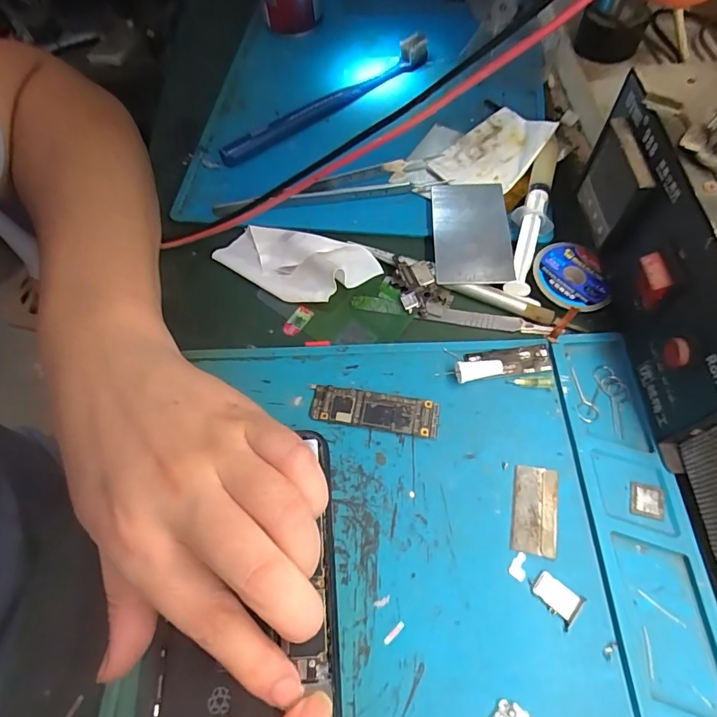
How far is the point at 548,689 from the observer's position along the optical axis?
6.91 inches

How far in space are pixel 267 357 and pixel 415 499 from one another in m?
0.109

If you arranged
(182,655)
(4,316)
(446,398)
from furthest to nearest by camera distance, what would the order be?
1. (4,316)
2. (446,398)
3. (182,655)

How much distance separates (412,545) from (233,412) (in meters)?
0.100

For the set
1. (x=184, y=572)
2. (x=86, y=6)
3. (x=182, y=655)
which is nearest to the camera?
(x=184, y=572)

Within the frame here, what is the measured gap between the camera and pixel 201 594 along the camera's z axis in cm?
16.2

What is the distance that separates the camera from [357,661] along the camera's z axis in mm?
184

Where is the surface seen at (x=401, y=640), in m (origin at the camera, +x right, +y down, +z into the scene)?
(0.018, 0.117, 0.188)

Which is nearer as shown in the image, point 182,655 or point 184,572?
point 184,572

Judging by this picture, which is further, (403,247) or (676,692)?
(403,247)

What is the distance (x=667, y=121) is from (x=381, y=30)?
301 mm

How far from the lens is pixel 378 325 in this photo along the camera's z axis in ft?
0.850

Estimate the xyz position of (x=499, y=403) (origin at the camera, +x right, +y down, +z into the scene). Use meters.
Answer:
(0.071, 0.023, 0.229)

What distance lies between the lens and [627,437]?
0.715 ft

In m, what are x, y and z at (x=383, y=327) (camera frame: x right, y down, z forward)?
(0.014, -0.018, 0.258)

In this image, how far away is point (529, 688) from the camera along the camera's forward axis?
0.578 ft

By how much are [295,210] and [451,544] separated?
0.736 ft

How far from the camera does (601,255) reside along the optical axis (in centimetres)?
24.0

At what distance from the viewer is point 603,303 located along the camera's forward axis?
244 millimetres

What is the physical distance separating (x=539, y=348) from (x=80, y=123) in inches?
11.42

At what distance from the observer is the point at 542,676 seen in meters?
0.178

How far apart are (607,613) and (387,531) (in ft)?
0.311

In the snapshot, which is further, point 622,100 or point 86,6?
point 86,6
